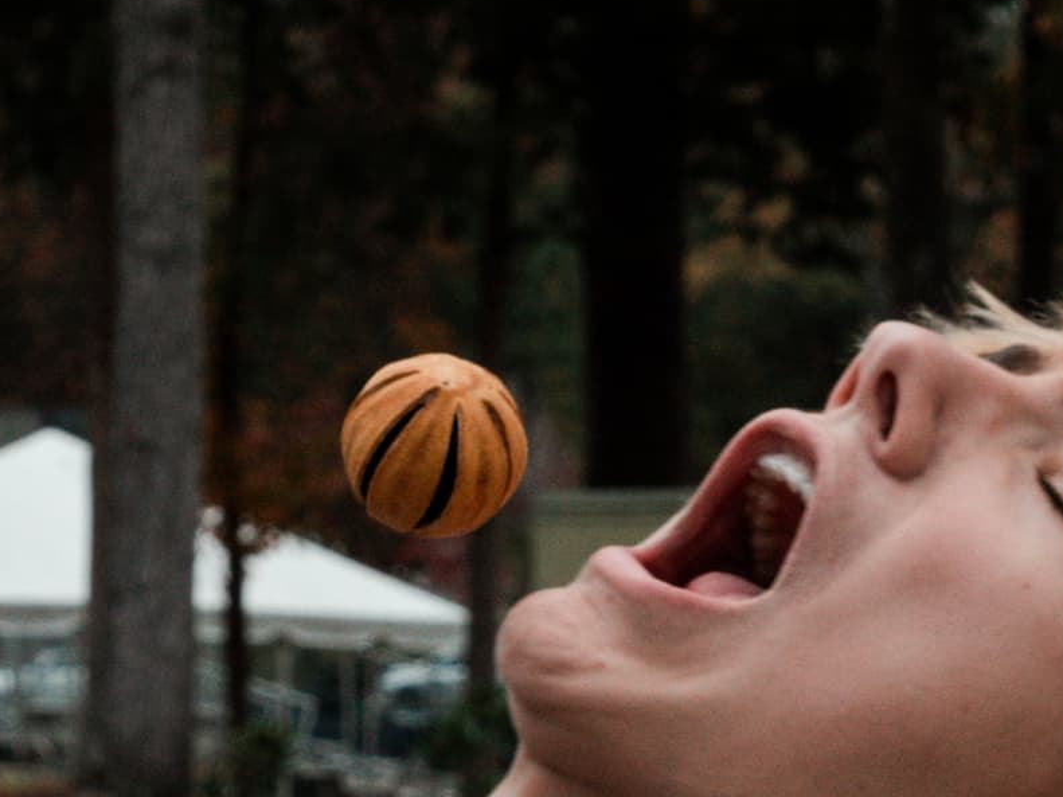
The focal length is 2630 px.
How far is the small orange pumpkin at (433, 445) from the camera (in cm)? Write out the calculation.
Edge pixels: (339, 445), (527, 445)
Actual span ≈ 18.6 cm
Apparent span = 527 - 339 = 188 px
Distance = focal length · actual span / apparent span = 2630 · 18.6 / 188 = 260.2 cm
